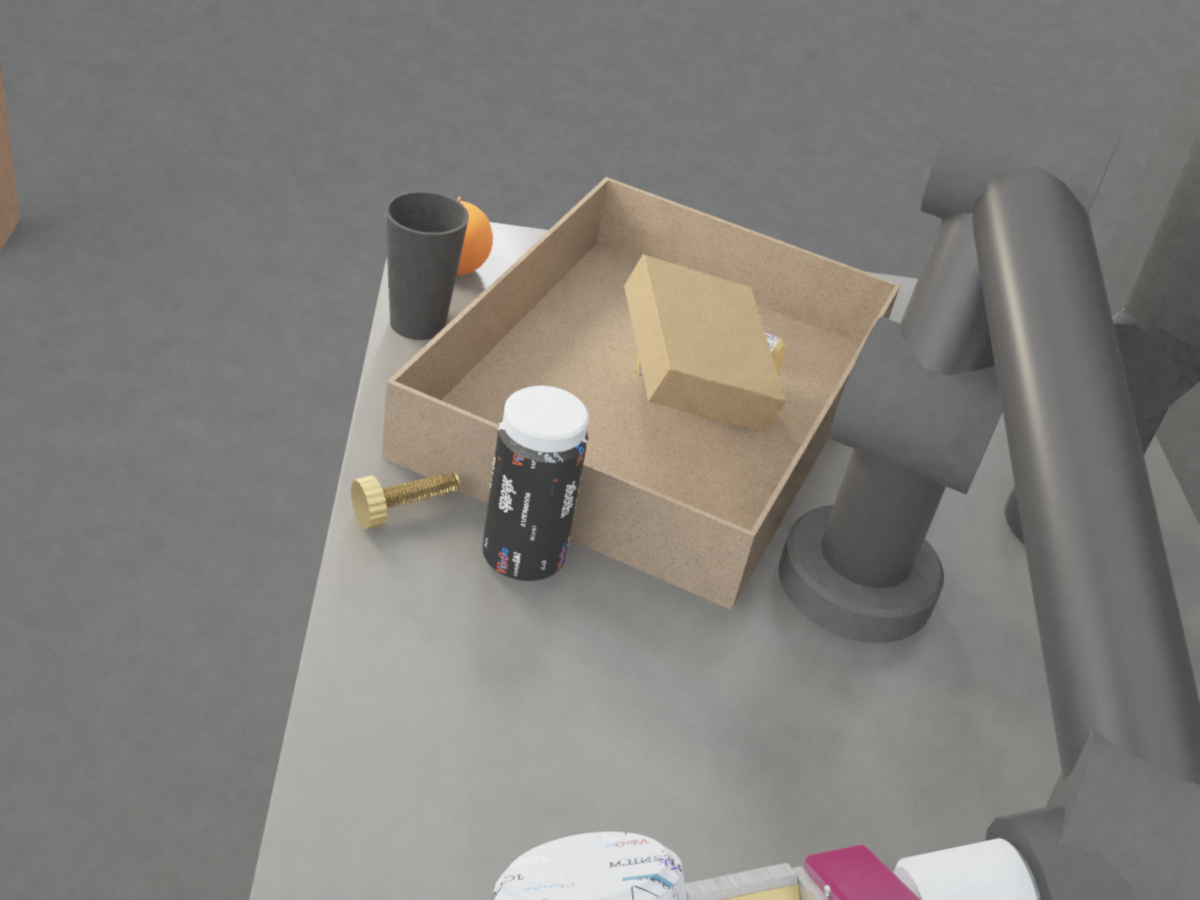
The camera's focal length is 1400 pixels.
What's the camera depth reading for the bolt located at 379,500?
[A] 0.8 ft
[B] 3.3 ft
[C] 1.7 ft
[D] 0.4 ft
[B] 3.3 ft

What is the true 3D distance from the jar located at 535,483 to the box located at 702,345?
[A] 0.7 ft
[B] 0.2 ft
[C] 0.4 ft
[D] 1.4 ft
[A] 0.7 ft

The surface at 832,62 or the cup located at 422,260, which one's closer?
[A] the surface at 832,62
[B] the cup located at 422,260
[B] the cup located at 422,260

